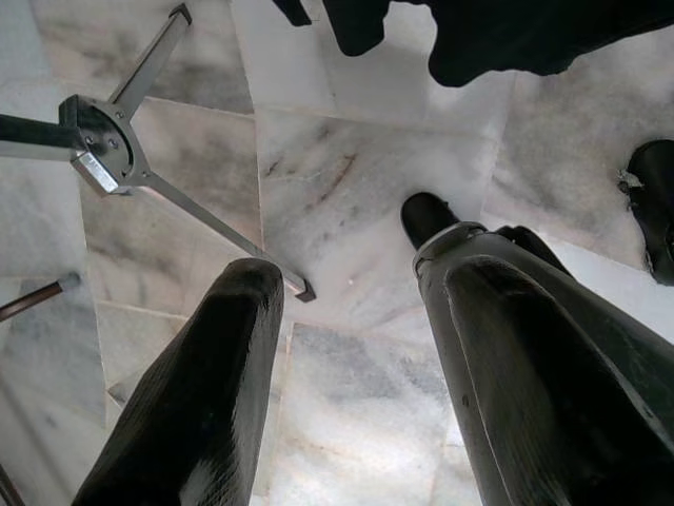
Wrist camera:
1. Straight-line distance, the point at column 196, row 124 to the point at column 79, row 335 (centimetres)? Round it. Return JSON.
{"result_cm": 45}
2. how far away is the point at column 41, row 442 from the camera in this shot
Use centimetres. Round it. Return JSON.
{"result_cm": 86}
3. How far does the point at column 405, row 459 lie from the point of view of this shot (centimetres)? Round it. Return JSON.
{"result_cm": 69}
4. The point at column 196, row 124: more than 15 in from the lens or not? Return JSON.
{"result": true}
